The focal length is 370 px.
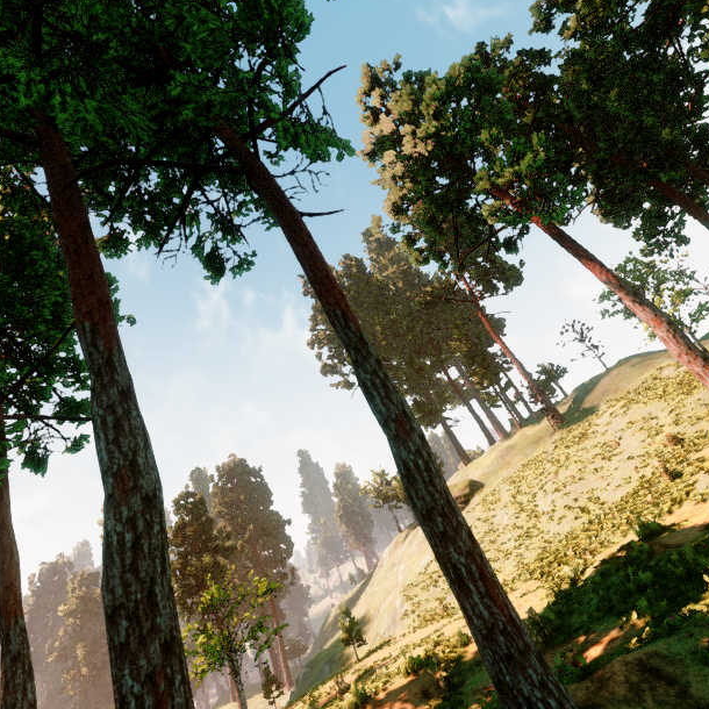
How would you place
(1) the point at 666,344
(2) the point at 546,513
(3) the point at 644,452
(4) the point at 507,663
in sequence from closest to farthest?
(4) the point at 507,663 < (1) the point at 666,344 < (3) the point at 644,452 < (2) the point at 546,513

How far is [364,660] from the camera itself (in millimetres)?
25341

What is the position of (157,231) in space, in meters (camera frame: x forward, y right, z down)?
(10.14, -5.40, -3.36)

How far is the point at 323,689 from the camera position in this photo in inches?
812

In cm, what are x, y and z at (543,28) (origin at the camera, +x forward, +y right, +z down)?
(1934, 972, -1678)

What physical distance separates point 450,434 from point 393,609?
32895 millimetres

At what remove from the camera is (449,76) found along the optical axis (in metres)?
18.5

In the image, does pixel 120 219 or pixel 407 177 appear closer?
pixel 120 219

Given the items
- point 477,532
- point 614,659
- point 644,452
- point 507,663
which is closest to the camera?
point 507,663

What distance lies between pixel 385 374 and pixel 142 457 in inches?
153

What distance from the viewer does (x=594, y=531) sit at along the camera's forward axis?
1449 centimetres

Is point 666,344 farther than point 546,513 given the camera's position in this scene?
No

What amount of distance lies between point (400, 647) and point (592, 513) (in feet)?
43.2

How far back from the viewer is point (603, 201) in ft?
93.0

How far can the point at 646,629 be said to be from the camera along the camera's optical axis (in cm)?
625

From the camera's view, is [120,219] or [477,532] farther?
[477,532]

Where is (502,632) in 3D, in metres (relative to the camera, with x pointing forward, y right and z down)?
(4.38, 1.74, 3.27)

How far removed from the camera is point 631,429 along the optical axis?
921 inches

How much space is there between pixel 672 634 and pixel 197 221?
45.8 feet

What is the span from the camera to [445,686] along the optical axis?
8.99 metres

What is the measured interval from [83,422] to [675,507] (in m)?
19.1

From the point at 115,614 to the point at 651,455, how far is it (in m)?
24.1

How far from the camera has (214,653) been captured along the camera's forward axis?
1625 cm
